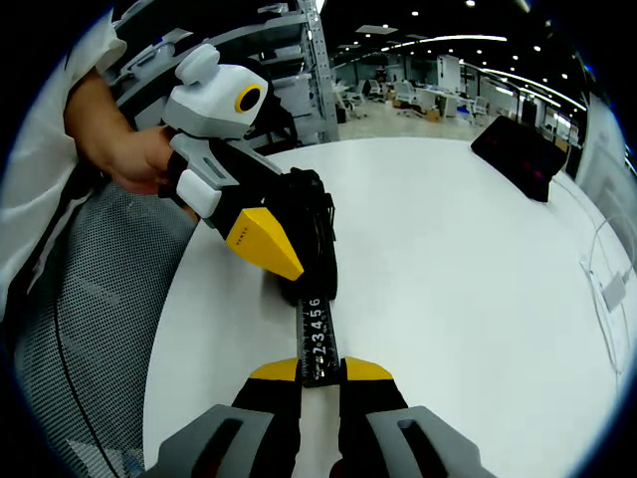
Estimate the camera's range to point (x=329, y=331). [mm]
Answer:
Around 126 mm
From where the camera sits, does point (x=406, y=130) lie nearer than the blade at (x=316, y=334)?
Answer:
No
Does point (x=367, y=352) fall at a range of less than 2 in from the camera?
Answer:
No
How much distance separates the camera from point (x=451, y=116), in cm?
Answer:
Around 284 cm
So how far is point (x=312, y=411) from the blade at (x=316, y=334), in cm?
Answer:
Around 6 cm
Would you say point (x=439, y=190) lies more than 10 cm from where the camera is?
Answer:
Yes
